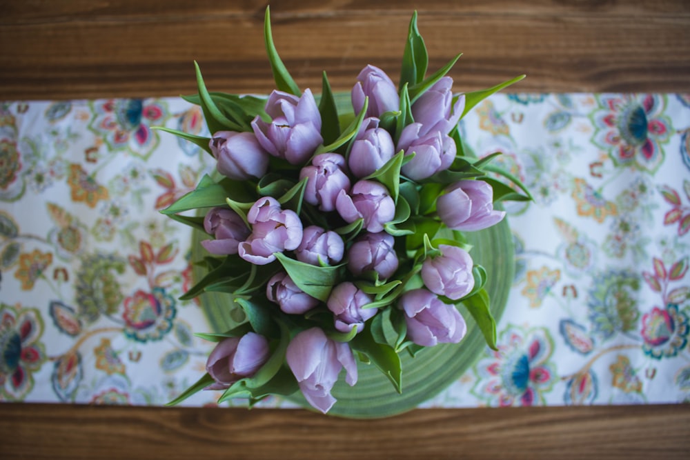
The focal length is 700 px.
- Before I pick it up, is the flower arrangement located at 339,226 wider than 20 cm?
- yes
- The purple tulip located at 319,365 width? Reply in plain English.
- For the purple tulip located at 319,365, the width is 4.8 cm.
